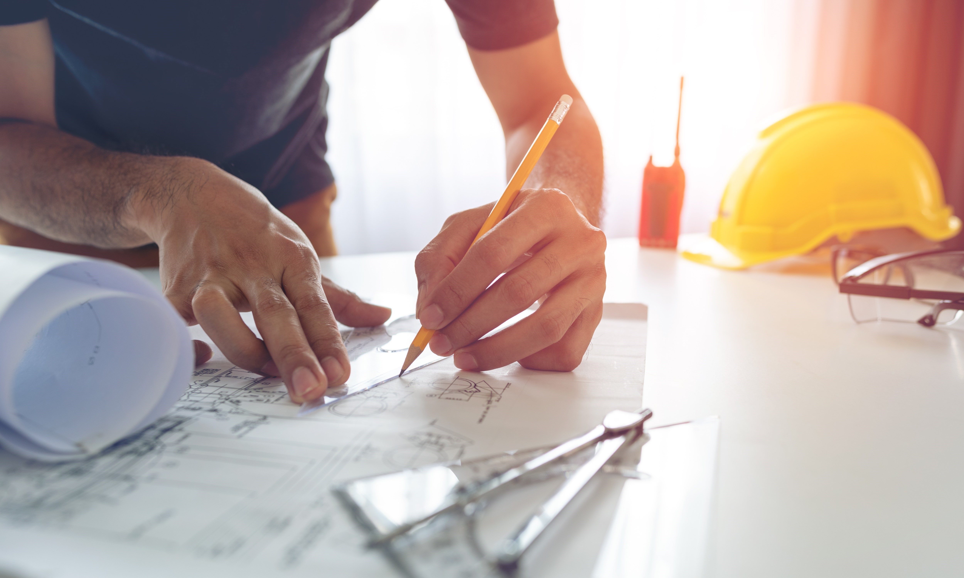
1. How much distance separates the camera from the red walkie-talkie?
Close to 80.4 centimetres.
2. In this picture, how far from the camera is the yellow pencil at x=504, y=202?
I'd estimate 38.9 centimetres.
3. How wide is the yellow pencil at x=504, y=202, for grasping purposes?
Close to 0.7 centimetres.
